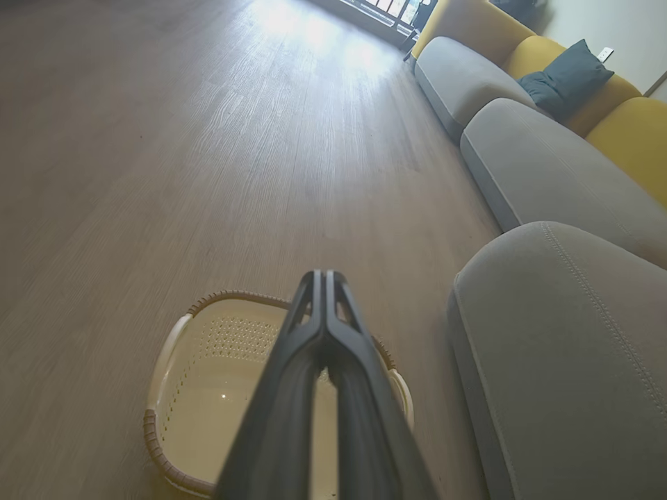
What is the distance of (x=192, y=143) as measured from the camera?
85.7 centimetres

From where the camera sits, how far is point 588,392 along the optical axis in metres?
0.431

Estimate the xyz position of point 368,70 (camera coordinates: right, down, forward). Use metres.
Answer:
(0.204, -1.060, 1.964)

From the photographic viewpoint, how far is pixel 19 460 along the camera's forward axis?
36.5 centimetres

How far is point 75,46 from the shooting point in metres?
0.918

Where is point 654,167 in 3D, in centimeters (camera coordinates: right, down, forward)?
(120.6, -31.1, 122.0)

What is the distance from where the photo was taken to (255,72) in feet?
4.253

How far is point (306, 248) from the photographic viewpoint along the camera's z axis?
0.775 m

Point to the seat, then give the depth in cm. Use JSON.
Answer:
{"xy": [572, 347], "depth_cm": 47.1}

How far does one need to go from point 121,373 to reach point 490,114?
1.547 m

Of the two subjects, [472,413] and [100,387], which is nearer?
[100,387]

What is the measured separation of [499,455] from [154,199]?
0.764m

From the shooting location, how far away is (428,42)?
89.78 inches

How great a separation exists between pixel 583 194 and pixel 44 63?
1499 millimetres

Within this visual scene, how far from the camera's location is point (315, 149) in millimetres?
1083

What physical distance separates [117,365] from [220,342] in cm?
14.0

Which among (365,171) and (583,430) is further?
(365,171)

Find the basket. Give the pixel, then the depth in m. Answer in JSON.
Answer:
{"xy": [176, 417], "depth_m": 0.449}

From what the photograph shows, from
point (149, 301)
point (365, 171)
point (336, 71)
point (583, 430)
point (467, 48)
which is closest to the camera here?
point (583, 430)
